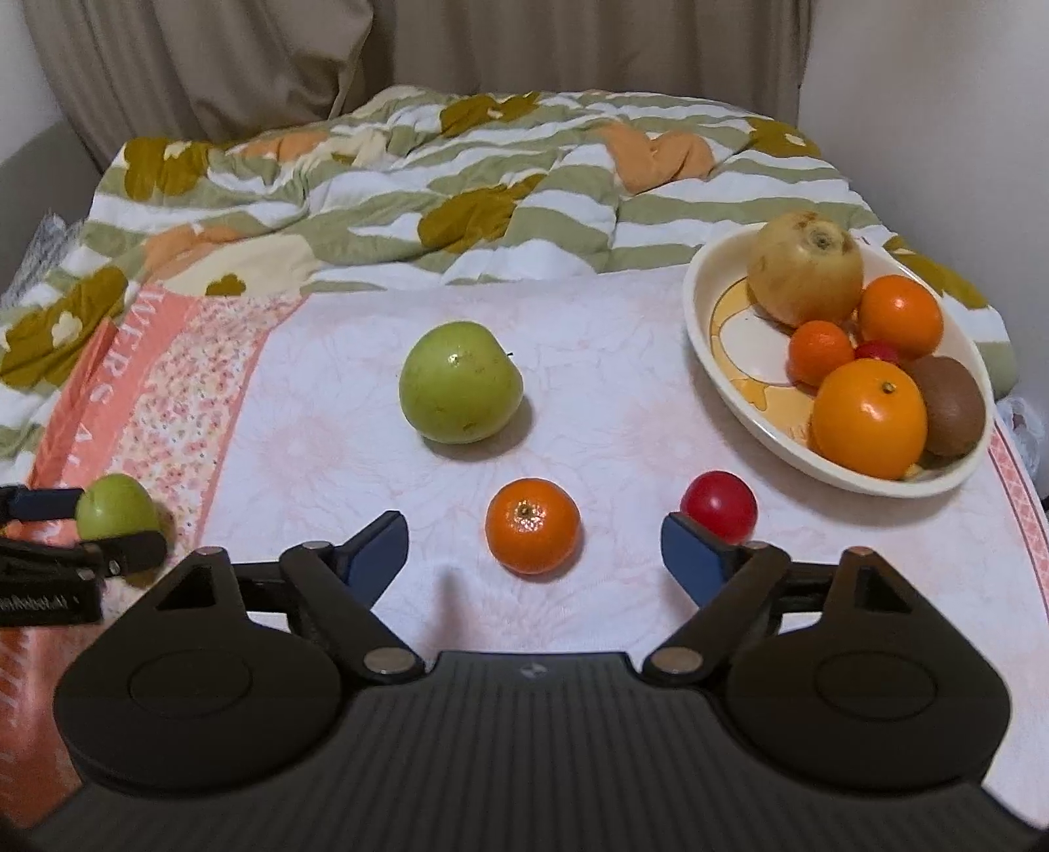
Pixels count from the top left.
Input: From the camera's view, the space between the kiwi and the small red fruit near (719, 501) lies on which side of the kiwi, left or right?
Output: Left
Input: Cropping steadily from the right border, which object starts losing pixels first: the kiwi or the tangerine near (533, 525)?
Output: The kiwi
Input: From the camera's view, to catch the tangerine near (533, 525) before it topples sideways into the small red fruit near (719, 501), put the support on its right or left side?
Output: Right
